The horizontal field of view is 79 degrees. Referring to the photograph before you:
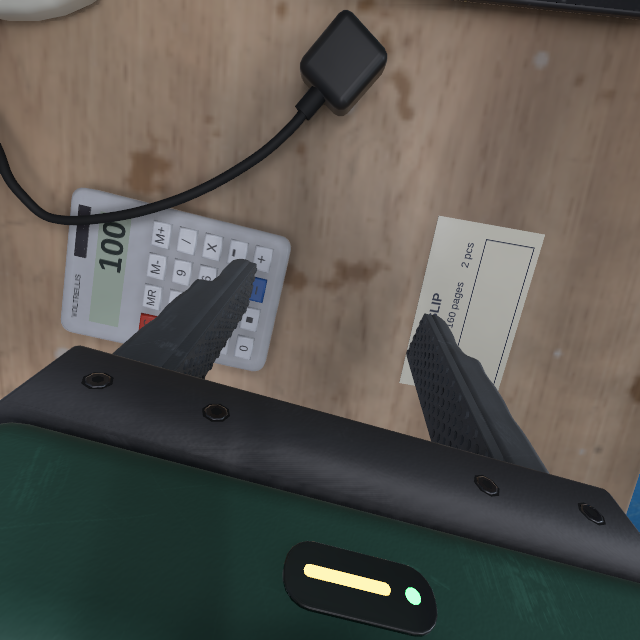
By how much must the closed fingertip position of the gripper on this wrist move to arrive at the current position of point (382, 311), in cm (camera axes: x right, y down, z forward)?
(3.9, -0.2, 9.8)

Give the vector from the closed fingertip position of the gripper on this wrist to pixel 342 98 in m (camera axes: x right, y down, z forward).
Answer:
(0.005, -0.117, 0.028)

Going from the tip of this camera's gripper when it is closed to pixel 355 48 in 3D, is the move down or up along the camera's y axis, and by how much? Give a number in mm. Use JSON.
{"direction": "up", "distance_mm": 141}

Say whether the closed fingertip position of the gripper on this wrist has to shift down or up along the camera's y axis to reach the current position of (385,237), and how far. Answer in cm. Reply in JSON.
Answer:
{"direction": "up", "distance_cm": 5.3}

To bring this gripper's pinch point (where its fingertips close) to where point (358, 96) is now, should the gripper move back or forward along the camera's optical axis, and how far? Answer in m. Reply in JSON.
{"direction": "forward", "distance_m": 0.034}

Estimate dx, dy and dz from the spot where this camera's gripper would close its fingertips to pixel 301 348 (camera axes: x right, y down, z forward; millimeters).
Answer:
(-21, 26, 106)

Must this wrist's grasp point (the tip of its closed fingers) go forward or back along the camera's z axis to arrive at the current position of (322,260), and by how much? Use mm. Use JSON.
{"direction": "forward", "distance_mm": 91}

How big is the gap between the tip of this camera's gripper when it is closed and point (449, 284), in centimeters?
12.7

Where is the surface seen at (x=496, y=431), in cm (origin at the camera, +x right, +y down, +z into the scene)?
(4.9, 3.1, 10.7)

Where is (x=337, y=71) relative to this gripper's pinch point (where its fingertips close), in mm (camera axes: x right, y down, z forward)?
(3, -130, 25)

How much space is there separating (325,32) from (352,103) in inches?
1.45

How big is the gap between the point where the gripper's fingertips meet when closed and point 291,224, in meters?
0.109

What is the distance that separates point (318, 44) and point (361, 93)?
3.3 cm

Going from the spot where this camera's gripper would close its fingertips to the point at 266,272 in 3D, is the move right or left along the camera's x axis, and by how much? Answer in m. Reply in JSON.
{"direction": "left", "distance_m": 0.043}

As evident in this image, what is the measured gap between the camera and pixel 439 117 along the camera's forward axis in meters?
0.253

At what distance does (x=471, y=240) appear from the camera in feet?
0.886

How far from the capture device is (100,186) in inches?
10.55

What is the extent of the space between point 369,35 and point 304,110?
0.050 m

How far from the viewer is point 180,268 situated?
26.1 cm

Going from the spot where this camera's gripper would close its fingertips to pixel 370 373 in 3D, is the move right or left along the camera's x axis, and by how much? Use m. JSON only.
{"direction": "right", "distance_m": 0.032}
